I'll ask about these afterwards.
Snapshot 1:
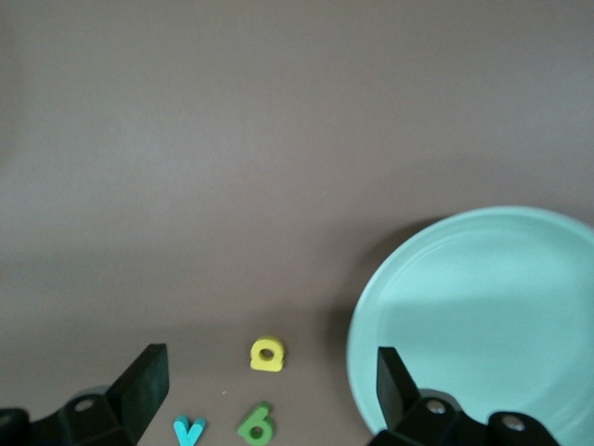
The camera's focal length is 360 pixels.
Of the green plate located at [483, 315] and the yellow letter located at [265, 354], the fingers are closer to the yellow letter.
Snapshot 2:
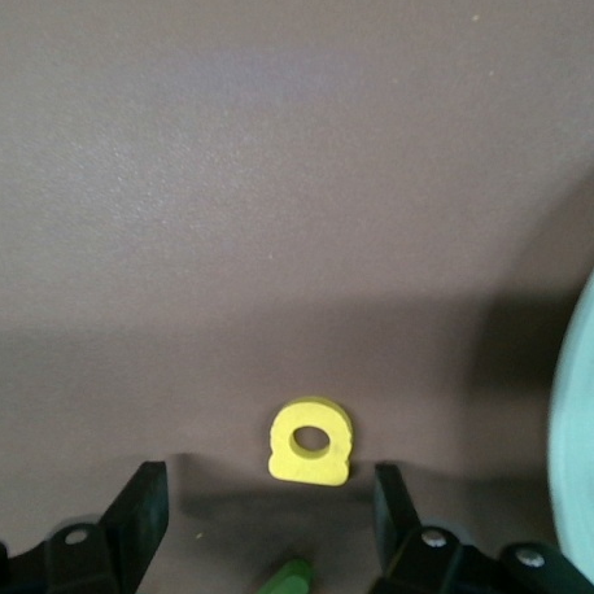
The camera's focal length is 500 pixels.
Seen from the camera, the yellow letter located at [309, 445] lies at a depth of 15.6 cm.
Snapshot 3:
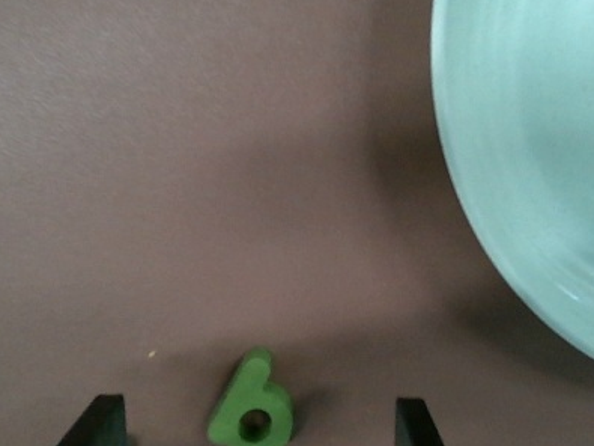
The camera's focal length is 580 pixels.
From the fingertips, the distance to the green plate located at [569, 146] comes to 11.8 cm.
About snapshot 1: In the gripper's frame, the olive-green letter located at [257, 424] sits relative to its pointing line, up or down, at 10.9 cm down.
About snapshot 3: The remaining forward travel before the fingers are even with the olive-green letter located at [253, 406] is 1.6 cm.
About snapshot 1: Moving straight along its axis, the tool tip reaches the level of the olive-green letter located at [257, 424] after 10.3 cm.
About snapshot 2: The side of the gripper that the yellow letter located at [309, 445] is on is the right.
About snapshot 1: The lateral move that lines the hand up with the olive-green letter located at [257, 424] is 2.1 cm left.
